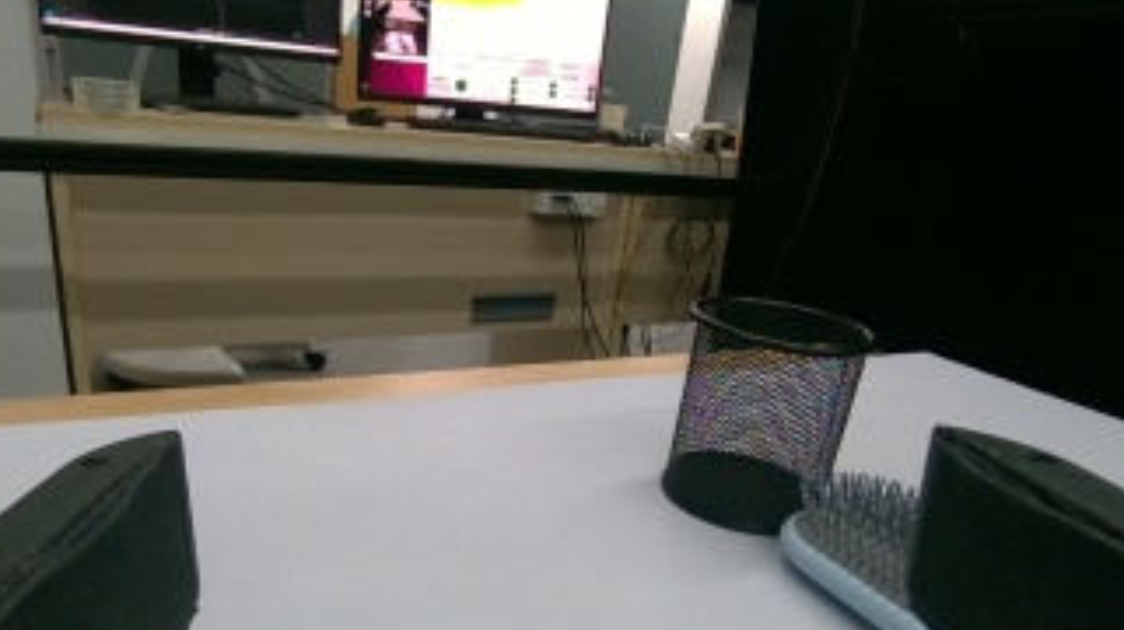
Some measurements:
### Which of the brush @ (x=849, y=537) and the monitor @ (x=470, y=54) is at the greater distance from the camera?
monitor

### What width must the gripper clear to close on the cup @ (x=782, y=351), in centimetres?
7

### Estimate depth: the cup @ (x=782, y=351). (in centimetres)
33

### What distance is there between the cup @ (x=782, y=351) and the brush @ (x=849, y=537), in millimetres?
87

